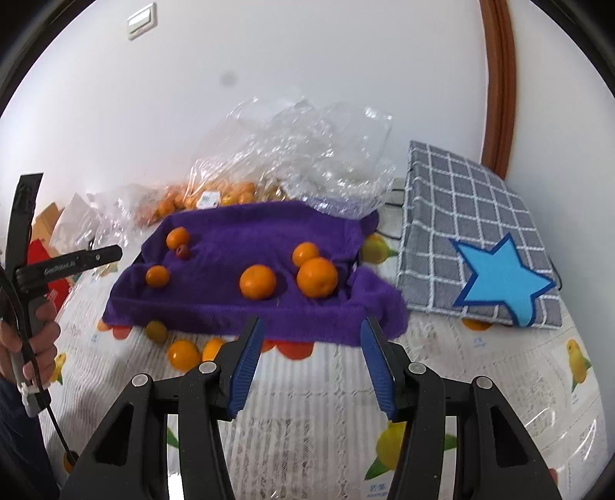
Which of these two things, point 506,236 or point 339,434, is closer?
point 339,434

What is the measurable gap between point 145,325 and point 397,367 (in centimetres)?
29.6

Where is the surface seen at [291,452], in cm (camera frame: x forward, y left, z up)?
(14.3, 1.6, -15.2)

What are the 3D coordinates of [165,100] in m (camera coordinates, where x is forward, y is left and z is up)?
(0.373, 0.342, 0.375)

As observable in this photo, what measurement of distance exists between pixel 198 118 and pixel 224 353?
0.537m

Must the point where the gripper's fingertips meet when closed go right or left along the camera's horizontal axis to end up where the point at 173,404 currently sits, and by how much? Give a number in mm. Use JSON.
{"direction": "left", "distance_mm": 50}

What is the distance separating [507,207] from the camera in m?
0.287

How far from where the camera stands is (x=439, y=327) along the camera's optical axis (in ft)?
0.699

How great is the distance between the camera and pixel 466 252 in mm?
260

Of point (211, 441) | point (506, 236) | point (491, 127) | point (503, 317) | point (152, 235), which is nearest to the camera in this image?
point (211, 441)

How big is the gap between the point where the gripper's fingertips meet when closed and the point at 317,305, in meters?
0.114

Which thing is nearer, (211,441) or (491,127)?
(211,441)

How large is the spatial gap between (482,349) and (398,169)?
1.424ft

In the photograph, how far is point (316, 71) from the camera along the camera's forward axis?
0.361m

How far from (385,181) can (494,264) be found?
0.194 metres

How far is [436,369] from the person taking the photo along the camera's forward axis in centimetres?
18.2

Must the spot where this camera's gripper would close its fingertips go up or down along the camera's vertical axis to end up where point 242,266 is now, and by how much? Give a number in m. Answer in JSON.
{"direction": "up", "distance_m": 0.031}

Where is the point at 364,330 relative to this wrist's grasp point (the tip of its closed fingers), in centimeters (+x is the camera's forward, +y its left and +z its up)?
(-1.9, -2.4, 0.3)

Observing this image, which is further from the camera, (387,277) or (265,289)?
(387,277)

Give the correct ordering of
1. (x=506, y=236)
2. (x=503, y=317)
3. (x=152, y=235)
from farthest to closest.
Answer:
1. (x=152, y=235)
2. (x=506, y=236)
3. (x=503, y=317)

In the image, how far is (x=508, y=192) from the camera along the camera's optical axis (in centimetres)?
30.5

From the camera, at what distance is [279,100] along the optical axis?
1.323 feet

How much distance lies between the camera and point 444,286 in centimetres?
22.6

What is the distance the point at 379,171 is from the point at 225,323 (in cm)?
29.0

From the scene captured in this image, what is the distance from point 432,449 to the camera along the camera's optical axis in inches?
1.59

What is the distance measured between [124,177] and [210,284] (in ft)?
1.759

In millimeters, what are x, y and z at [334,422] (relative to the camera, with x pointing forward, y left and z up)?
(162, -19, -132)
